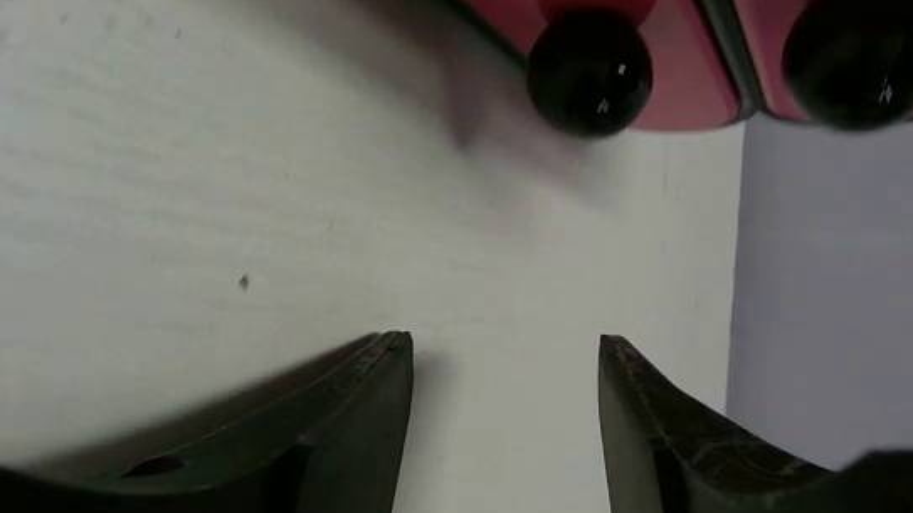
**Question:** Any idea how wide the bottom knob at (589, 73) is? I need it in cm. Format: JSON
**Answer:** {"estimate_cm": 2.9}

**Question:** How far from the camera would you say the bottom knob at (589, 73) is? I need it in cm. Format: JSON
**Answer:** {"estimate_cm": 14.8}

